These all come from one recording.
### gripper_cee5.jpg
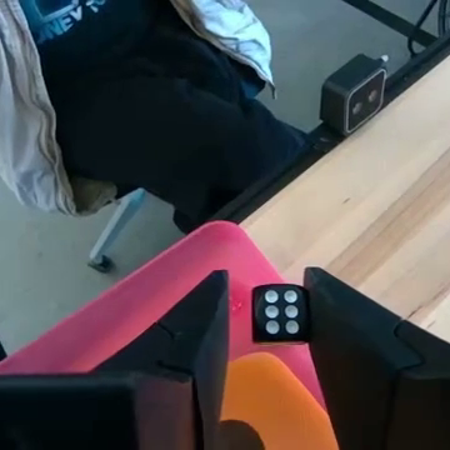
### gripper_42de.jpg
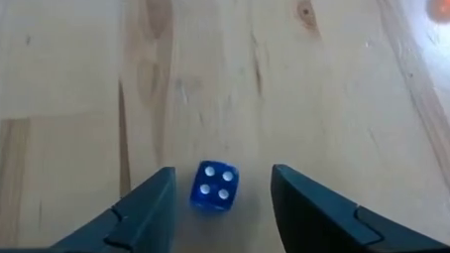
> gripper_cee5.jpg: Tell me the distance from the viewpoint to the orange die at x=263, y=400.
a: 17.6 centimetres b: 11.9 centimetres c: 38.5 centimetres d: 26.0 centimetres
b
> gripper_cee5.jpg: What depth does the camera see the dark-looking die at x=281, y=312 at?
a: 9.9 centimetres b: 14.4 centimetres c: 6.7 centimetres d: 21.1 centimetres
a
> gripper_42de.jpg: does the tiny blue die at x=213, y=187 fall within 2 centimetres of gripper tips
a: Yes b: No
a
